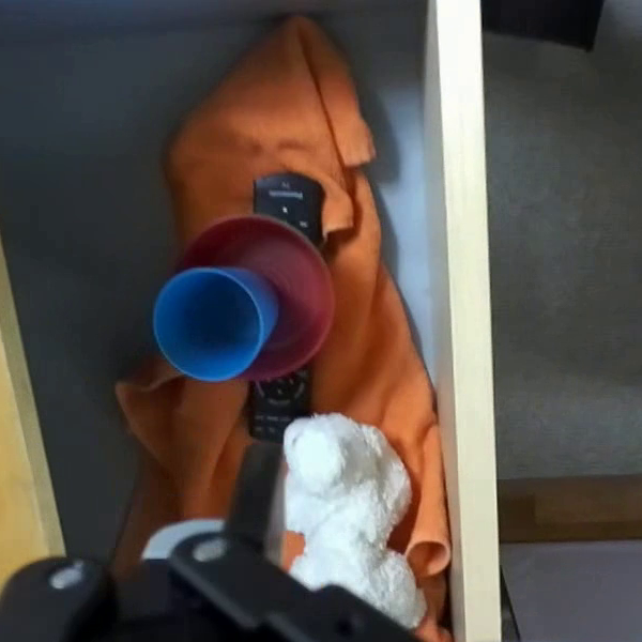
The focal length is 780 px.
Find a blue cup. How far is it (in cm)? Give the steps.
Pixel: (216, 301)
Edge pixels: (215, 268), (215, 381)
Apparent span = 381 − 268 = 113 px
True span ≈ 7.9 cm
Depth = focal length × true span / apparent span = 780 × 7.9 / 113 = 54.5 cm
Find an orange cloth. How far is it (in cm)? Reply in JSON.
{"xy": [278, 121], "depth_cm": 57.6}
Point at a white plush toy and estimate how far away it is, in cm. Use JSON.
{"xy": [345, 469], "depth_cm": 58.6}
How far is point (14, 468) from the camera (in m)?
0.457
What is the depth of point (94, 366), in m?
0.684
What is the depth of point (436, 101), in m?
0.465
